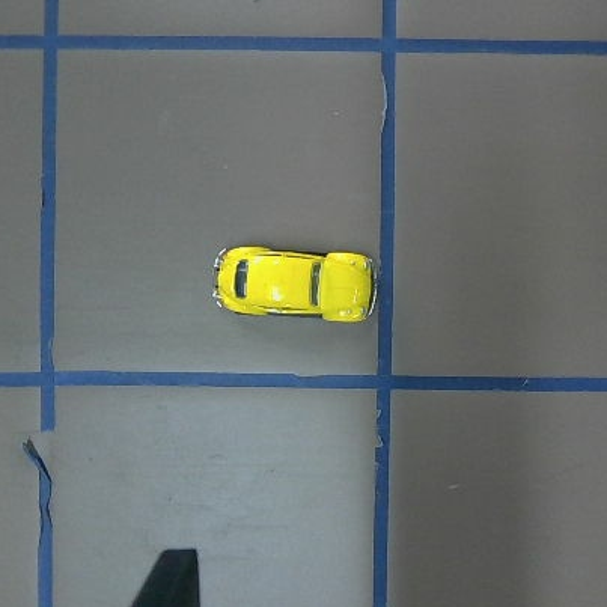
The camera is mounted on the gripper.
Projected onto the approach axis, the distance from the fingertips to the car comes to 0.31 m.
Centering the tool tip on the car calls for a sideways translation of 0.07 m to the left.
